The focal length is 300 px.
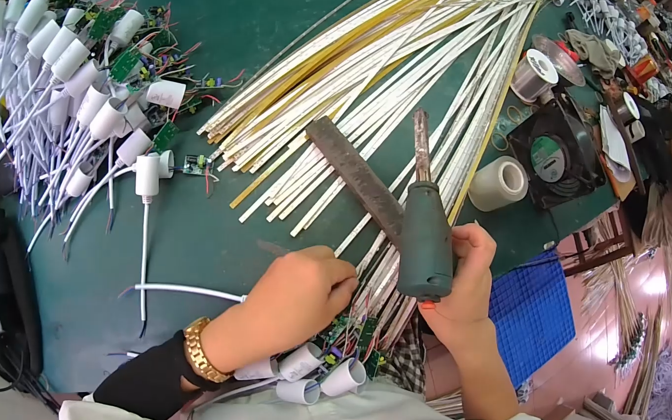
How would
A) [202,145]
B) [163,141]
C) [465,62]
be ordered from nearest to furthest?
1. [163,141]
2. [202,145]
3. [465,62]

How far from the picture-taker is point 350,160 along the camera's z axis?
1.082 ft

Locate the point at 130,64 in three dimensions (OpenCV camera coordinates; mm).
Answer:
(-226, -163, 251)

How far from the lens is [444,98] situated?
38.9 cm

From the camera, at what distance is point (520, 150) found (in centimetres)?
37.7

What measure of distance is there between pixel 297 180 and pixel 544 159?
317 mm

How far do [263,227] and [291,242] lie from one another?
3.5 centimetres

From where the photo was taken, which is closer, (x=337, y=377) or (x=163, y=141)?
(x=337, y=377)

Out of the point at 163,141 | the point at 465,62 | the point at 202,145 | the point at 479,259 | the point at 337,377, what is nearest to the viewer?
the point at 479,259

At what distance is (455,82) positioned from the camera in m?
0.40

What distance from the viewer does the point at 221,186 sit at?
1.077 ft

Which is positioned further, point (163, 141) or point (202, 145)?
point (202, 145)

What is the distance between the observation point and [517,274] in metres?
0.86

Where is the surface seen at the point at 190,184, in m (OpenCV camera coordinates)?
(-0.170, -0.031, 0.324)

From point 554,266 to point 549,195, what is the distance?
78.8 cm

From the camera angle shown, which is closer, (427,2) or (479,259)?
(479,259)

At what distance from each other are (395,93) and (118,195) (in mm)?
383

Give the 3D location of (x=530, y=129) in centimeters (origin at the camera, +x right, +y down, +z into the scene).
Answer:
(26.7, -11.1, 34.4)

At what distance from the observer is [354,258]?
1.064 feet

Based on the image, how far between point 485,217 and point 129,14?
1.697 feet

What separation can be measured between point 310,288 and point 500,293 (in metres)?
0.80

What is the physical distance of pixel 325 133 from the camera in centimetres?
33.6

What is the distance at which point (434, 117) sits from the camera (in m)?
0.38
